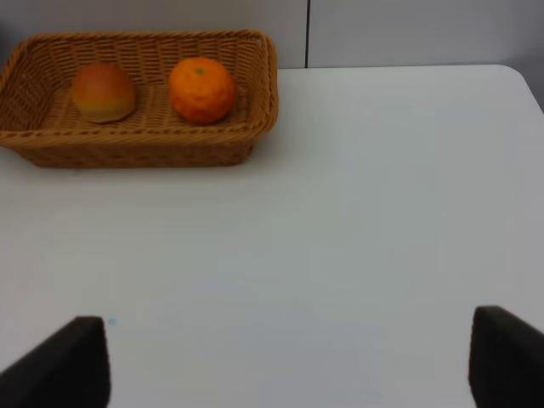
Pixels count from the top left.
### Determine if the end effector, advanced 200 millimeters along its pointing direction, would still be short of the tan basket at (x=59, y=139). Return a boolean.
True

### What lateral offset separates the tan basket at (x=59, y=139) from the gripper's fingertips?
Maybe 19.9 centimeters left.

